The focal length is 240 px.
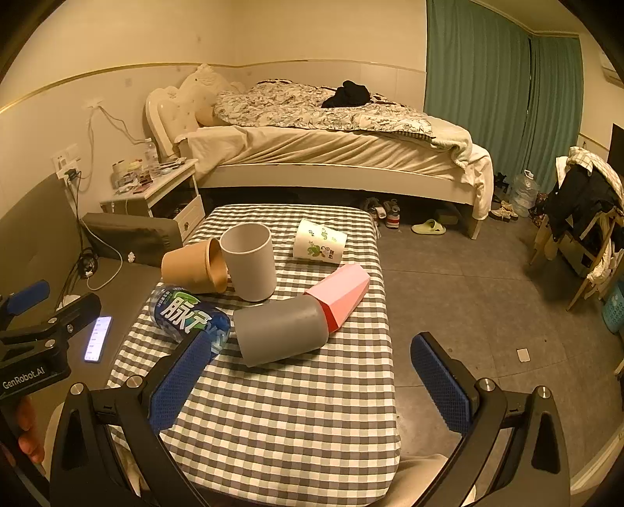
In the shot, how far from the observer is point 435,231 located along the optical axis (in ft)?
4.525

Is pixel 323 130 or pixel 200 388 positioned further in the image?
pixel 323 130

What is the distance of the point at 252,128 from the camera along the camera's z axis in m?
1.193

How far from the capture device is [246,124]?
1251 mm

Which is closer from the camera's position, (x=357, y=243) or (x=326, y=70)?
(x=357, y=243)

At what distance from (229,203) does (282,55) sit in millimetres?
1831

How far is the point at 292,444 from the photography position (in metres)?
0.203

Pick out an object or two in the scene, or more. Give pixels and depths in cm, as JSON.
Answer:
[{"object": "white cup", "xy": [249, 267], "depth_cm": 30.6}, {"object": "printed paper cup", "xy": [320, 242], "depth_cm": 38.7}, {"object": "checked table", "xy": [296, 409], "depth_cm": 23.5}, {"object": "brown paper cup", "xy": [194, 270], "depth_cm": 31.5}, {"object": "pink cup", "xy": [343, 296], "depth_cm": 29.6}, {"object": "blue-labelled plastic bottle", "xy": [187, 316], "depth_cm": 25.5}]

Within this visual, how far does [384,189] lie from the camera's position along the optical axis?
125.4cm

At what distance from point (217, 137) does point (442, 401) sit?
1489mm

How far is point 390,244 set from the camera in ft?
4.294

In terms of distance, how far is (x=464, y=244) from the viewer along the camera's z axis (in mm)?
1320

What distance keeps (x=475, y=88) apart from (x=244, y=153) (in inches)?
107.17

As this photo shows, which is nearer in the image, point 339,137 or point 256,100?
point 339,137

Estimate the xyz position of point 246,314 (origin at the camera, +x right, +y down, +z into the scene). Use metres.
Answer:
(-0.073, 0.059, 0.257)

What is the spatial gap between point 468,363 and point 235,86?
287.8 cm

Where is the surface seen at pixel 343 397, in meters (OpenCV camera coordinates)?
(0.037, 0.157, 0.245)

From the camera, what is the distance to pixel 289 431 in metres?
0.214
